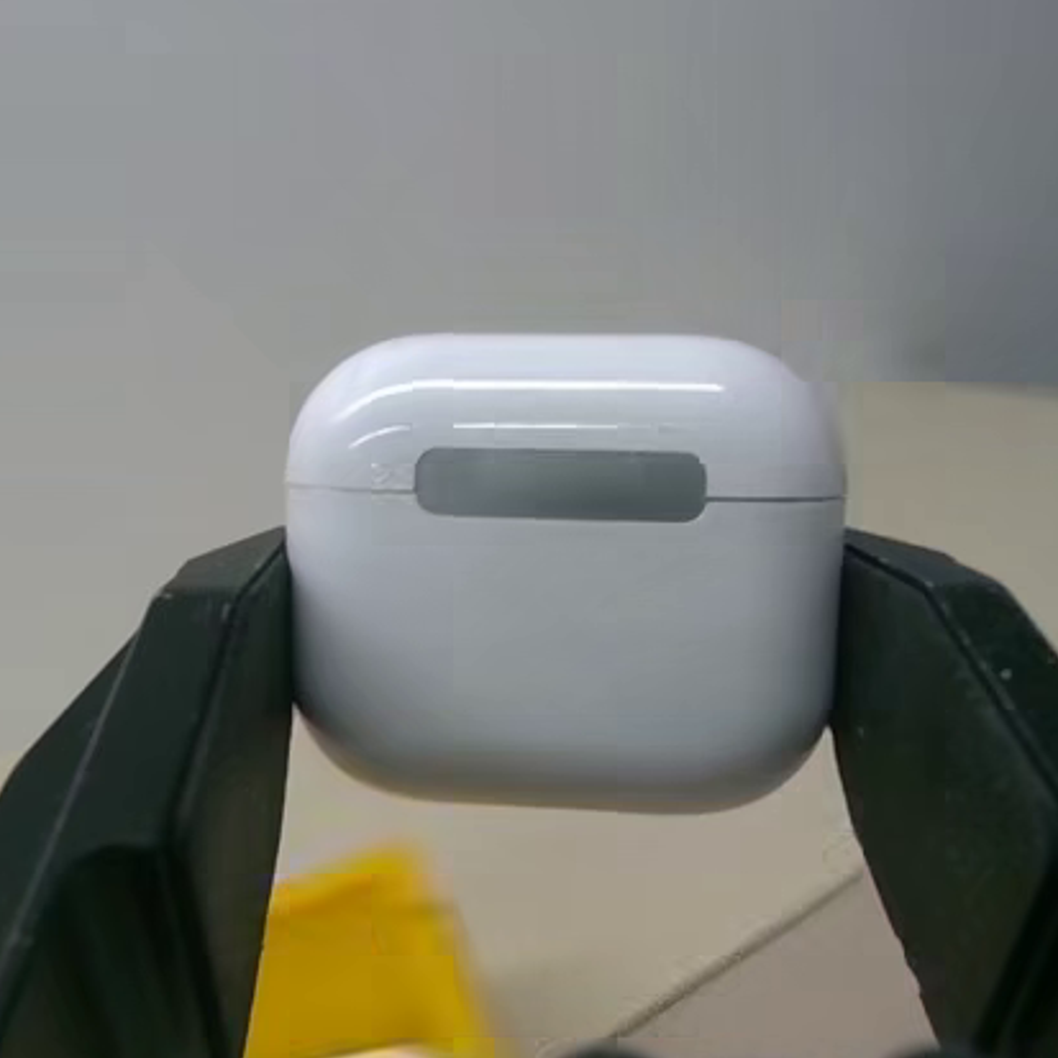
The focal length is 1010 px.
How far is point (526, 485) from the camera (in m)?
0.09
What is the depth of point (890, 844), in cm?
7.9
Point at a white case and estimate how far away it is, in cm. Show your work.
Location: (564, 544)
Endpoints: (293, 572), (838, 572)
Apparent span = 838 - 293 = 545 px
Real span ≈ 4.7 cm
Distance from the camera = focal length · real span / apparent span = 1010 · 4.7 / 545 = 8.7 cm
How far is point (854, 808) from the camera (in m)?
0.09
